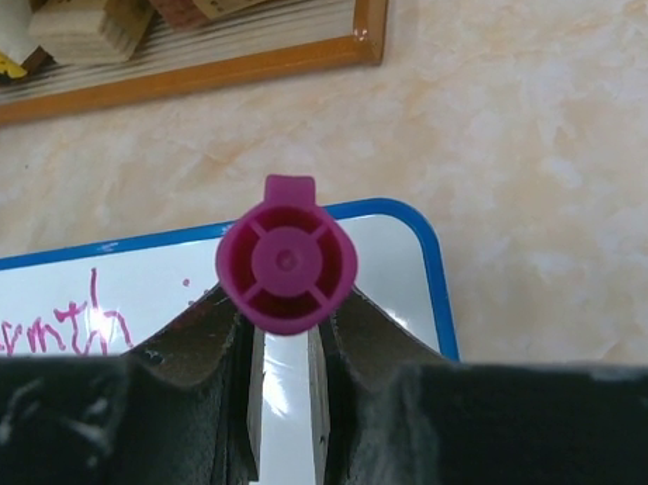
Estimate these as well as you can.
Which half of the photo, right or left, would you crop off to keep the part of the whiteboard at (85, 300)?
Right.
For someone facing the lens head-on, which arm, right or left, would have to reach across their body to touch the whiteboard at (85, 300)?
Left.
